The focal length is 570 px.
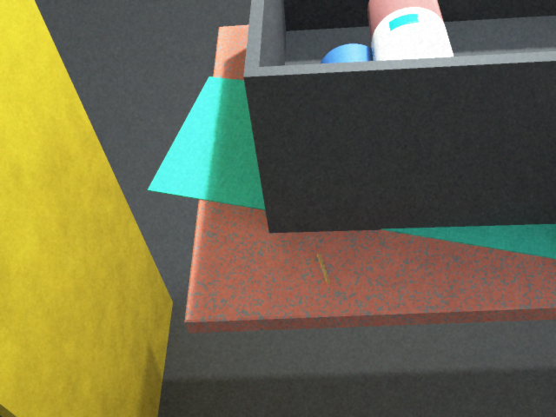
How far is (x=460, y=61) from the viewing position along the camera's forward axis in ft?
1.520

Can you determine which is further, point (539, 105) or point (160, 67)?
point (160, 67)

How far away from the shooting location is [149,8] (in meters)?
2.622

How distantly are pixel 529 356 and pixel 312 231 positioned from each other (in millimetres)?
1055

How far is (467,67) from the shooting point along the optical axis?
46.1 cm

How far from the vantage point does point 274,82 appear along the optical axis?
47.8 centimetres

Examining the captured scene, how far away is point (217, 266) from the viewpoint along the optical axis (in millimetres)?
622

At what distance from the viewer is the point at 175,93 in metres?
2.217

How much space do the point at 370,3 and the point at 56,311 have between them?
2.170 feet

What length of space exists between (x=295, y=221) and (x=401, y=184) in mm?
124

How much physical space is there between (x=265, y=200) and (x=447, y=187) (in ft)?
0.615

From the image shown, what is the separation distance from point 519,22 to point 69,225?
0.792m

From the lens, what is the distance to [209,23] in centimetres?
250.0

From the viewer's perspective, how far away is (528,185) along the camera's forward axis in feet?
1.870

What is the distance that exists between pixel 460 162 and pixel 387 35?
0.182 metres

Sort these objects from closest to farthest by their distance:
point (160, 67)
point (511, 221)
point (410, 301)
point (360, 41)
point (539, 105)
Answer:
point (539, 105) < point (410, 301) < point (511, 221) < point (360, 41) < point (160, 67)

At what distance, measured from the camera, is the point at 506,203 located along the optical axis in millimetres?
593

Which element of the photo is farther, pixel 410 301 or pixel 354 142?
pixel 410 301

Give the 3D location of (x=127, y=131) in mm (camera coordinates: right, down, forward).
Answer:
(-558, -284, 2101)

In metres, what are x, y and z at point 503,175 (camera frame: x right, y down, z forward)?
(0.222, -0.033, 0.559)

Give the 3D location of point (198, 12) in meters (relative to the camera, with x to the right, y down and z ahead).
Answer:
(-0.359, -0.885, 2.564)

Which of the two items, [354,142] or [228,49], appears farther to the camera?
[228,49]

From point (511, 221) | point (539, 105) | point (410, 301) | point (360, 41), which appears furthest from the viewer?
point (360, 41)
